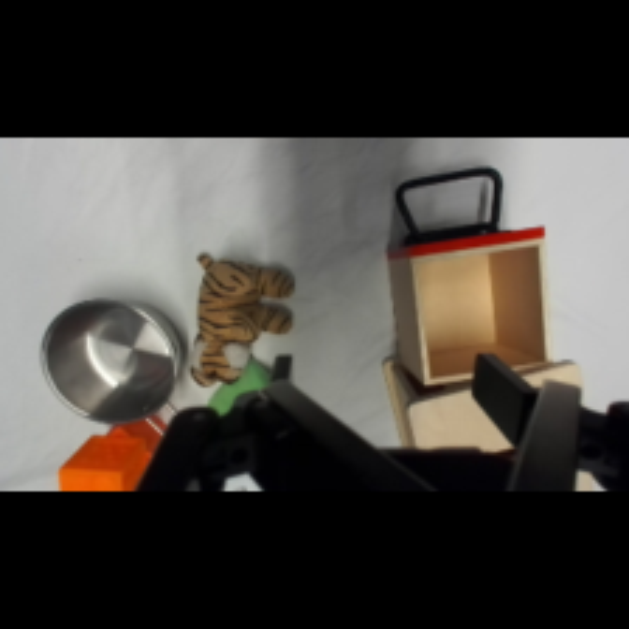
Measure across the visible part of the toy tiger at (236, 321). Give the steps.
Actual span ≈ 9.5 cm
Edges: (197, 319), (290, 324)
Span in the image = √((290 − 197)² + (324 − 319)²) = 93 px
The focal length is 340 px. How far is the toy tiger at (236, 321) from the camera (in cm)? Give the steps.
Depth = focal length × actual span / span in the image = 340 × 9.5 / 93 = 34.7 cm
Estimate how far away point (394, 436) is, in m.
0.427
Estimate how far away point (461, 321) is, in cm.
38.3
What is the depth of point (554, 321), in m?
0.399
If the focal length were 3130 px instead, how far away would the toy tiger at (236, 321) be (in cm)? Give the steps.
Depth = focal length × actual span / span in the image = 3130 × 9.5 / 93 = 319.7 cm
